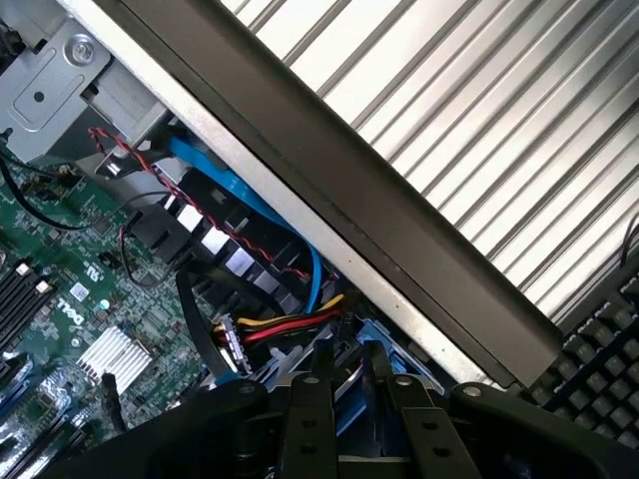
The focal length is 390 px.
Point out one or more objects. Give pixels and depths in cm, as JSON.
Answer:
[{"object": "keyboard", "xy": [598, 349], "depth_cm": 31.1}]

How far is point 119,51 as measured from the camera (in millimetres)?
163

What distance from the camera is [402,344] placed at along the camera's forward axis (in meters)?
0.185

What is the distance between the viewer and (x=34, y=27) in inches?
9.07

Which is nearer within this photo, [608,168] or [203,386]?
[203,386]

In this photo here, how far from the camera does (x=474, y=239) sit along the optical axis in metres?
0.342

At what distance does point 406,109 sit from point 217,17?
0.692 feet

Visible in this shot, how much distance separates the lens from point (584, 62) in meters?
0.335

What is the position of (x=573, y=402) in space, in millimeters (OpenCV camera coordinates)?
(201, 126, 307)

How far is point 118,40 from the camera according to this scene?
16.3cm

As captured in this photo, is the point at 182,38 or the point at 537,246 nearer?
the point at 182,38

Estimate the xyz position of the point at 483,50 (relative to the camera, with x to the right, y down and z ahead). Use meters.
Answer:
(0.142, -0.167, 0.335)

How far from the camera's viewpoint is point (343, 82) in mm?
335

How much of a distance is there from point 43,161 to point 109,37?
122 millimetres

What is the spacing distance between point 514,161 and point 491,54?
9.4 centimetres

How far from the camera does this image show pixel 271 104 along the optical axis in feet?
0.533

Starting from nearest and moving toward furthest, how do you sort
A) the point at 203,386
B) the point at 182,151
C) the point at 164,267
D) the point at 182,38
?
the point at 182,38 → the point at 182,151 → the point at 203,386 → the point at 164,267

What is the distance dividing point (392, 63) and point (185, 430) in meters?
0.332
